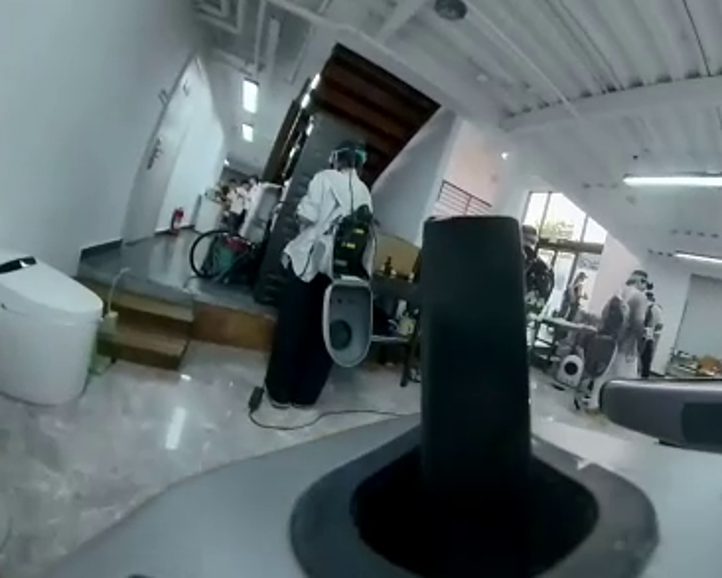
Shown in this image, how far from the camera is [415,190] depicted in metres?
3.097

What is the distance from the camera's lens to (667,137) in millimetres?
1571

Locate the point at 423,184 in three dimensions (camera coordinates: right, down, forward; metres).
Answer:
(0.614, -1.102, 2.975)

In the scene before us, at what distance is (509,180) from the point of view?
2829 millimetres

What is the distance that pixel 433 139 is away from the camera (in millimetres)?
3024

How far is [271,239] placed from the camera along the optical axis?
2.495 meters

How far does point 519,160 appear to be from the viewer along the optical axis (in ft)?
9.249

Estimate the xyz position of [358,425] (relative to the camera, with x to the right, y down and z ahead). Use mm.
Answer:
(-44, 788, 1710)

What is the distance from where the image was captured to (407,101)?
2881 millimetres

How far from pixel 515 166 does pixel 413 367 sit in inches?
95.33

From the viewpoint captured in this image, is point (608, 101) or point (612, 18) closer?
point (612, 18)

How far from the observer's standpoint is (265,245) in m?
2.717

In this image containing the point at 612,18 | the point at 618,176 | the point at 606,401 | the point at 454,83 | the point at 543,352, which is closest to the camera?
the point at 606,401

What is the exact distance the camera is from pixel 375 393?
2.146 meters

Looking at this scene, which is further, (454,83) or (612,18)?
(454,83)

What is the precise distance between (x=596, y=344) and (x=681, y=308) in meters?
3.493

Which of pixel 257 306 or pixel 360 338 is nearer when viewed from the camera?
pixel 360 338

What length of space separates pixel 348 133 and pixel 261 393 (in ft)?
6.968

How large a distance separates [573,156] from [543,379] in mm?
2905

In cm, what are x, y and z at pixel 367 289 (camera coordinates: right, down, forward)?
(3.6, 0.0, 170.6)

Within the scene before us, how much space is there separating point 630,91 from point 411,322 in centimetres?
280.7

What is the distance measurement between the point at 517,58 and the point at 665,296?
511.8 cm

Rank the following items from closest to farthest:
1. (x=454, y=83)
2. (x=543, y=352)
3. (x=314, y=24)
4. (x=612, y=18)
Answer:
1. (x=612, y=18)
2. (x=314, y=24)
3. (x=454, y=83)
4. (x=543, y=352)
